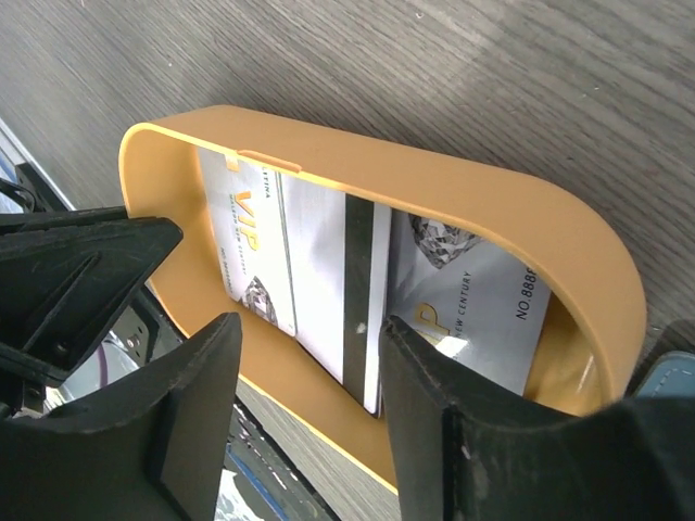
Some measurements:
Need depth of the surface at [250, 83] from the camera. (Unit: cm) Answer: Looks like 18.1 centimeters.
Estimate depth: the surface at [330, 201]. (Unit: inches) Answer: Looks like 6.0 inches.
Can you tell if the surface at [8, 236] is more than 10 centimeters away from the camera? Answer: Yes.
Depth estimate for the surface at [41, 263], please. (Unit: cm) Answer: 17.9 centimeters from the camera.
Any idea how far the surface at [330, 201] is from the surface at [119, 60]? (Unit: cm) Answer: My estimate is 16.1 centimeters.
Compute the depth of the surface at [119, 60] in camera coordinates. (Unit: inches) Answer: About 9.2 inches from the camera.
